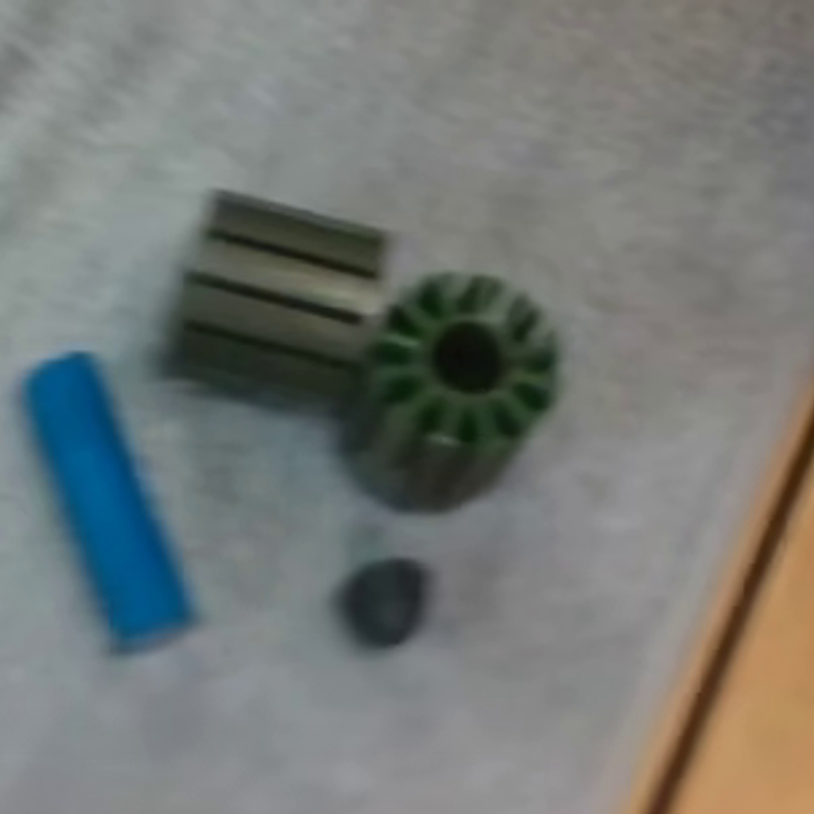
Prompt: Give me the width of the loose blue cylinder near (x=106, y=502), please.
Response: Around 19 millimetres

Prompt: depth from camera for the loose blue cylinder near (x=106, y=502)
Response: Around 341 millimetres

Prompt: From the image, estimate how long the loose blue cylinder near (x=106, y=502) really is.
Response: Around 64 millimetres

